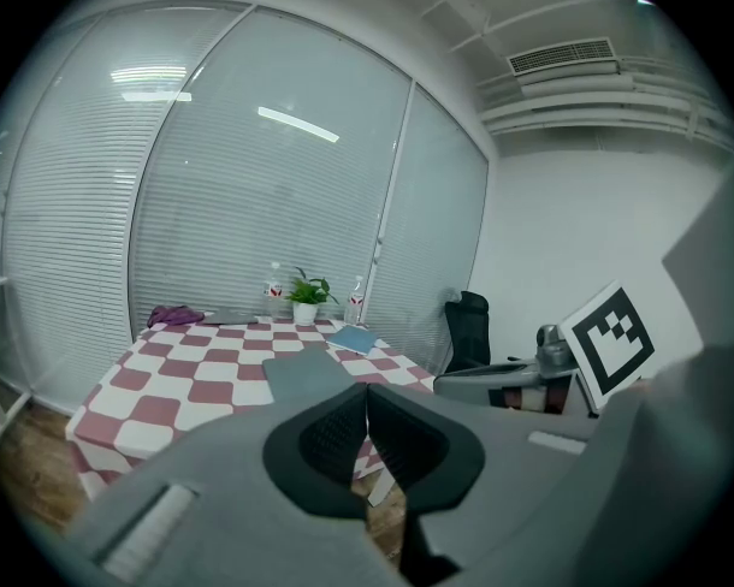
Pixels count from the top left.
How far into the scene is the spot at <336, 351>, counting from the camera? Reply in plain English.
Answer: I'd say 55.1 cm.
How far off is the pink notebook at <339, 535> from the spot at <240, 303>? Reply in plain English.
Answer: I can't tell, because I don't see any pink notebook.
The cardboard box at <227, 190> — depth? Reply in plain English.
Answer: I can't see the cardboard box here.
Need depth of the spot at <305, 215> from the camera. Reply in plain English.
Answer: Maybe 72.2 cm.
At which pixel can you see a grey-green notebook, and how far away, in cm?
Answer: <303, 373>, 38.3 cm
